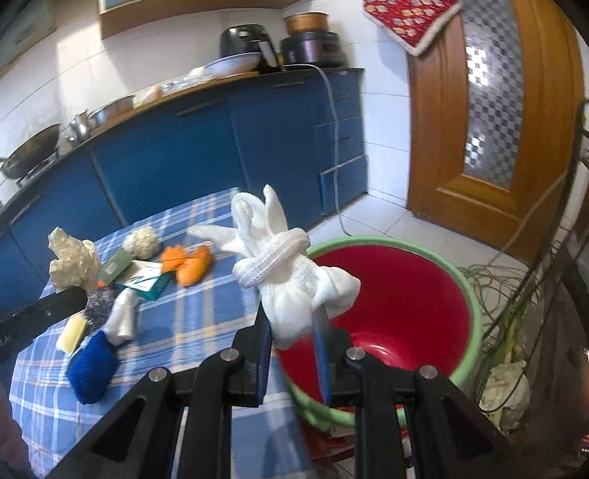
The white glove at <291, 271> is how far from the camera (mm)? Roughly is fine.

It's about 108mm away.

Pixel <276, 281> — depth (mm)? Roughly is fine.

The depth is 105mm.

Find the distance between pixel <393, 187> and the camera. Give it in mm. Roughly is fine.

It's 1299mm away.

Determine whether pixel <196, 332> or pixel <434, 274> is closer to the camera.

Closer: pixel <196, 332>

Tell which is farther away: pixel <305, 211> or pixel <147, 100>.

It would be pixel <305, 211>.

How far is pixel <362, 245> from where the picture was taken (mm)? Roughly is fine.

It's 327mm away.

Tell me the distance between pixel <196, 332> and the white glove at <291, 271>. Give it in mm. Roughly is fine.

I'd say 166mm.

